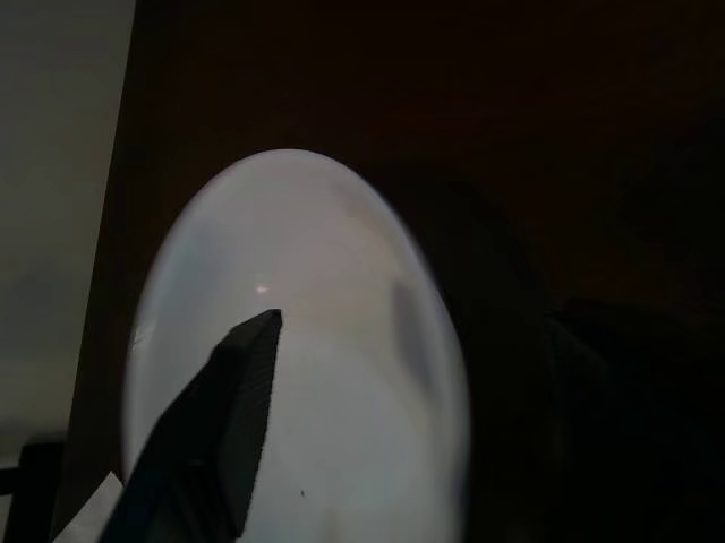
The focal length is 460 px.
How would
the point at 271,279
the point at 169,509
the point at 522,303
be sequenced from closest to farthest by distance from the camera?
the point at 169,509, the point at 522,303, the point at 271,279

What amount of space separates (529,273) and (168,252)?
134 mm

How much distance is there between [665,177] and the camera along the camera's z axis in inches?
3.88

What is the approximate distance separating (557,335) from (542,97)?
6.5 cm

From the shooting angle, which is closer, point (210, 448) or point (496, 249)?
point (210, 448)

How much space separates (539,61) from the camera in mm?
121

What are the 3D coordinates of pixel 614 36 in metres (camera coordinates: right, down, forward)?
(0.060, -0.055, 0.109)

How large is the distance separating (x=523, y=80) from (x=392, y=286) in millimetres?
67

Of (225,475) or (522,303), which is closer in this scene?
(225,475)

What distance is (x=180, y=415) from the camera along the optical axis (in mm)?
70

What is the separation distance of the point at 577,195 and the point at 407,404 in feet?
0.228

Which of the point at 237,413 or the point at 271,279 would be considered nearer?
the point at 237,413

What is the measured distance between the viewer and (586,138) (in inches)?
4.37

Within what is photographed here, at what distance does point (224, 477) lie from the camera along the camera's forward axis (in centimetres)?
6.8

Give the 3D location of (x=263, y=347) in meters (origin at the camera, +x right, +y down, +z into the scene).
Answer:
(-0.020, 0.016, 0.093)

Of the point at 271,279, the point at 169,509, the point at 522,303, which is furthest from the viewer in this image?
the point at 271,279

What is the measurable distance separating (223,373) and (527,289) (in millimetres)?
76

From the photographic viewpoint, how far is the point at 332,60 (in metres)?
0.188

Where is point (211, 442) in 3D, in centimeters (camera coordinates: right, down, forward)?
(-2.2, 2.5, 6.6)

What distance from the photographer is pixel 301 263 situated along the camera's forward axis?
0.507ft

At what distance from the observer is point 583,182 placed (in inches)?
4.33

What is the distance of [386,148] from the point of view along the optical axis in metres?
0.160
